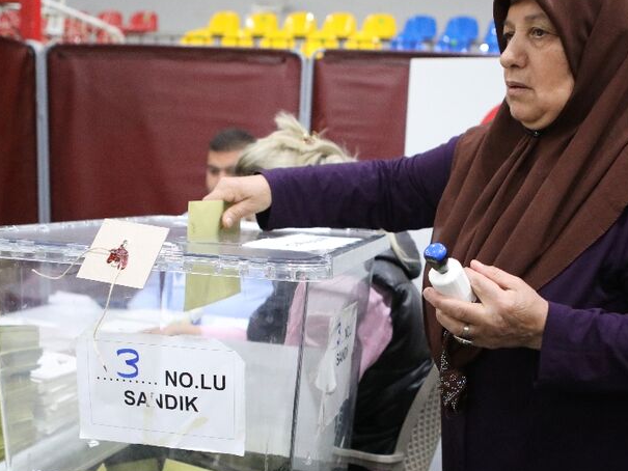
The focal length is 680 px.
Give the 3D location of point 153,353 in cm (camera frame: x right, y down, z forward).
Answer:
(-15, 11, 64)

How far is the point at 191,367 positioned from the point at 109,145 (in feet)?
9.23

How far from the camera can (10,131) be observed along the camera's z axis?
10.1ft

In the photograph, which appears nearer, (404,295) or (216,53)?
(404,295)

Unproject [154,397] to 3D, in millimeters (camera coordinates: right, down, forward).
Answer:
(-153, 156, 645)

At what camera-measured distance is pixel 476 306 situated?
2.14 ft

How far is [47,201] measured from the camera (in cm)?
331

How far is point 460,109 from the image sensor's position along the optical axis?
2059 mm

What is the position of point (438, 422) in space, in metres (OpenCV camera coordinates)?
(0.24, 0.36, 1.30)

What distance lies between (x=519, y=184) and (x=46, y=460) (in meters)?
0.65

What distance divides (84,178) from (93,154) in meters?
0.13

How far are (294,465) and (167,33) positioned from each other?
7735mm

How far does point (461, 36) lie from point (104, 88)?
4.20 m

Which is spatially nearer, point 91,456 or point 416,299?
point 91,456

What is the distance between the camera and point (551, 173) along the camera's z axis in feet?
2.54

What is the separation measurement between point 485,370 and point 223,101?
2.54 meters

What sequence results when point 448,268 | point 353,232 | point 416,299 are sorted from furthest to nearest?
point 416,299
point 353,232
point 448,268

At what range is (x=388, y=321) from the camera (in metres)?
1.13

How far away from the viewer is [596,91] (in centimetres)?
79

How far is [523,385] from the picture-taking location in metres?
0.77

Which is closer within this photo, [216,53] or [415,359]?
[415,359]

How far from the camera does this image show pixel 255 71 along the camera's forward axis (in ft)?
10.0

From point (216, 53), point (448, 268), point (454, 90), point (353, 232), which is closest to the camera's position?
point (448, 268)
